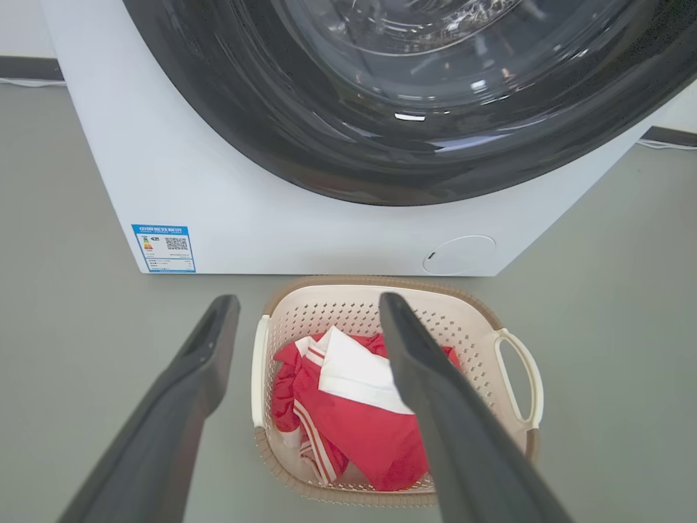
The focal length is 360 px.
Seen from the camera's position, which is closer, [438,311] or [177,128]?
[177,128]

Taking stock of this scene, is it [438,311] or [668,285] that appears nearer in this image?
[438,311]

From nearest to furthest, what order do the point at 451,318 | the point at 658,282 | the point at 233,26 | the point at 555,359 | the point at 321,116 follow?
1. the point at 233,26
2. the point at 321,116
3. the point at 451,318
4. the point at 555,359
5. the point at 658,282

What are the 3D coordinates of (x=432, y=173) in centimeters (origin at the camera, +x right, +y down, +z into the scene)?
(9.1, -9.6, 41.2)

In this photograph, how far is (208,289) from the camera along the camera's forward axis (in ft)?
1.89

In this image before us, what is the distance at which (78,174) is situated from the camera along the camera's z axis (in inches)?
25.93

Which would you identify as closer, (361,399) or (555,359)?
(361,399)

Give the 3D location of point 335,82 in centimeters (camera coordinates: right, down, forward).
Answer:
(-1.3, -16.5, 33.6)

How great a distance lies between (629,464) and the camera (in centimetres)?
59.4

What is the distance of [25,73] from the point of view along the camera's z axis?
2.633 feet

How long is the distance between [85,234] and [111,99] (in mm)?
366

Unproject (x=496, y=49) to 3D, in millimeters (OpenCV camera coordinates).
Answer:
(142, -206, 366)

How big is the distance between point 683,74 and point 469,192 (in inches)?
8.35

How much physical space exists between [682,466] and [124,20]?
0.99 meters

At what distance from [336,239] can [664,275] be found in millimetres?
895

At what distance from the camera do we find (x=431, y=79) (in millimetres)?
368

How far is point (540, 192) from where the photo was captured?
521 millimetres

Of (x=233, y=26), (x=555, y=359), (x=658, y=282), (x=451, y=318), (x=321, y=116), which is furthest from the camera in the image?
(x=658, y=282)

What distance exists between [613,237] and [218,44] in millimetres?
1055

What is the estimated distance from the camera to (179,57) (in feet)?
0.90

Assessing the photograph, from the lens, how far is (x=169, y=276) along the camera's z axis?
0.58m

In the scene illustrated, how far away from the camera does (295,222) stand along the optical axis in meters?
0.49

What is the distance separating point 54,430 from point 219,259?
310 millimetres
